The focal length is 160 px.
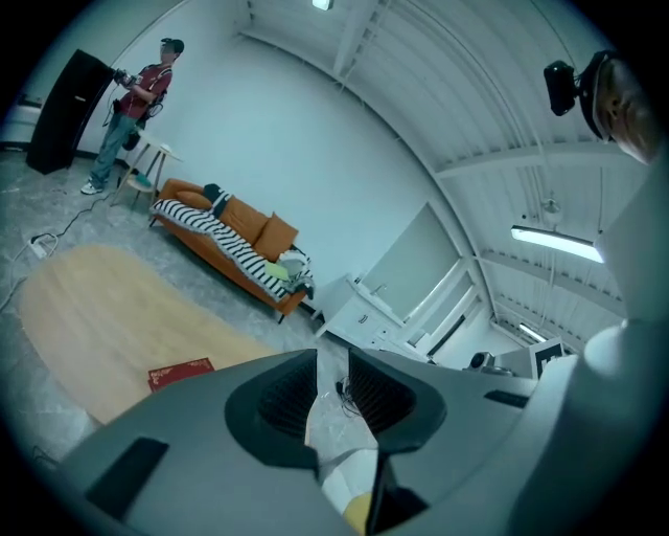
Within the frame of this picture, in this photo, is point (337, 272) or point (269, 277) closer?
point (269, 277)

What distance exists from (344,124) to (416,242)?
80.47 inches

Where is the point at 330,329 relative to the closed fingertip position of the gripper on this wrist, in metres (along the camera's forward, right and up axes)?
(1.748, -0.045, -0.646)

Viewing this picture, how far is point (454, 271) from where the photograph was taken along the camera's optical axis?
2759mm

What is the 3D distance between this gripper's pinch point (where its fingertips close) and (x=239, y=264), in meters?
1.37

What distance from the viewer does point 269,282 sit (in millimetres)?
1339

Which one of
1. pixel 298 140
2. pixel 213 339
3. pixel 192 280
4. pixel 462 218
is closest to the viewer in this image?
pixel 213 339

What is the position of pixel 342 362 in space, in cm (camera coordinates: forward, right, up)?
(171.5, 9.9, -107.1)

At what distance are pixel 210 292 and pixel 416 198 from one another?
9.234 ft

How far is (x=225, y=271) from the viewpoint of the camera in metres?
1.24

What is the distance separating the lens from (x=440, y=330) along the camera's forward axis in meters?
3.21

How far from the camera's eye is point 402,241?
2335 millimetres

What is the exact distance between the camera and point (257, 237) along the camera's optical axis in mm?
1608

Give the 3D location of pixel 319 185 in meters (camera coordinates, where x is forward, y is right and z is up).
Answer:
(1.836, -0.182, 1.072)

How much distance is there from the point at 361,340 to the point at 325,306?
0.67 metres

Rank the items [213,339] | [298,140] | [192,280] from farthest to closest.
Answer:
[298,140]
[192,280]
[213,339]

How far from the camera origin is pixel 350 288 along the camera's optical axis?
1.94 metres

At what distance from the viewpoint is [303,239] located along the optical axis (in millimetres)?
1975

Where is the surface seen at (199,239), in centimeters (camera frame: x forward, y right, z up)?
(109.1, -113.6, 27.4)

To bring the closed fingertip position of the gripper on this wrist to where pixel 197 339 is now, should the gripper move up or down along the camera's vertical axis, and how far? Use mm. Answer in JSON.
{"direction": "down", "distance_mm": 167}

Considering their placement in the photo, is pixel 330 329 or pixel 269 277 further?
pixel 330 329

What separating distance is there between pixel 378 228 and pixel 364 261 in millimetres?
507

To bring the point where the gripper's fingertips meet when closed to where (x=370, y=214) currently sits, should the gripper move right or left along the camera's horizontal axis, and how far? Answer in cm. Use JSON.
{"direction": "right", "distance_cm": 49.3}

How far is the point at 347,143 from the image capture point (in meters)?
1.74

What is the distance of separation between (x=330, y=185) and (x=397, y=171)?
101.0 centimetres

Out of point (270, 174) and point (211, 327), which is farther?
point (270, 174)

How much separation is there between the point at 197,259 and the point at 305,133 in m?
1.93
